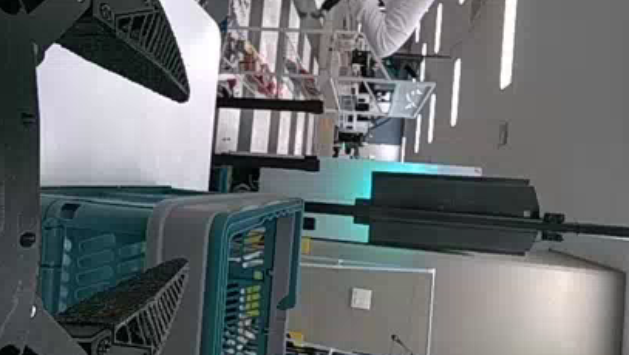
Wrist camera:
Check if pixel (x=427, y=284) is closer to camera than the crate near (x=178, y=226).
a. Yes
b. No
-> b
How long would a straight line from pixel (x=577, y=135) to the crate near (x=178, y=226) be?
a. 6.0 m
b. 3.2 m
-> b
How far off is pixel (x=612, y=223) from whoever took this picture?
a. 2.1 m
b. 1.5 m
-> a
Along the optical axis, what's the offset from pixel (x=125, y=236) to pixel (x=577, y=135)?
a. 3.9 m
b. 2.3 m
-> b
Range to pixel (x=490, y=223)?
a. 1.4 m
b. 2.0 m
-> a
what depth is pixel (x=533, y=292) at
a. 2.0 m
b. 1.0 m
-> a
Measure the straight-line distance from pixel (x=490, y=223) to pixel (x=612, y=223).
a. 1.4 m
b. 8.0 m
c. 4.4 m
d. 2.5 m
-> a
